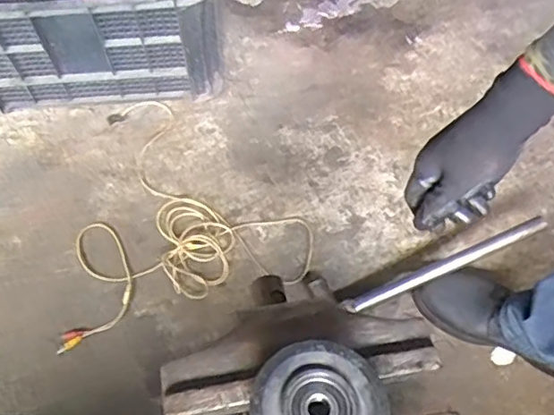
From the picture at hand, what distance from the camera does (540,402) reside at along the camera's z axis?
0.953 metres

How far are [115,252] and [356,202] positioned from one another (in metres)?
0.473

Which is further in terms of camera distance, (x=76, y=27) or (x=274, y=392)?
(x=76, y=27)

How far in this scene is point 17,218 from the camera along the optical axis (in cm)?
110.1

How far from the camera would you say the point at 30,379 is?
3.127 ft

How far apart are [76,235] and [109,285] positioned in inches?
5.04

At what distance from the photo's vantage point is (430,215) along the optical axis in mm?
550

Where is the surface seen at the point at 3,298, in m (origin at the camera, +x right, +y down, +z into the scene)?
(-0.496, 0.165, 1.022)

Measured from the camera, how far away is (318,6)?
1.360 meters

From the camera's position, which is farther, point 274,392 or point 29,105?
point 29,105

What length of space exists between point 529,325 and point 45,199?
0.885m

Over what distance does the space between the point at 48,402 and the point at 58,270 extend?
0.781 feet

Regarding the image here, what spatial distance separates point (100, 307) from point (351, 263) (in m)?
0.462

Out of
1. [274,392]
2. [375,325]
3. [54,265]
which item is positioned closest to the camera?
[274,392]

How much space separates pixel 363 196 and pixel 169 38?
0.476 m

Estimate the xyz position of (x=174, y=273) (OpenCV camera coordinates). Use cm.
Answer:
(-18.7, 11.9, 104.0)

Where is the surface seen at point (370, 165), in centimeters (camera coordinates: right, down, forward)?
(18.6, -8.3, 116.7)

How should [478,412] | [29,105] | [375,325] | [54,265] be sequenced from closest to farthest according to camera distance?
[375,325], [478,412], [54,265], [29,105]

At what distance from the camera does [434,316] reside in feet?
3.309

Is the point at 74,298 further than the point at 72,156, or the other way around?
the point at 72,156

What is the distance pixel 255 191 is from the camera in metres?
1.135

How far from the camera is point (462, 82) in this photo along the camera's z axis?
1.262 meters

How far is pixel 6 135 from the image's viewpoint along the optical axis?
1.183 metres
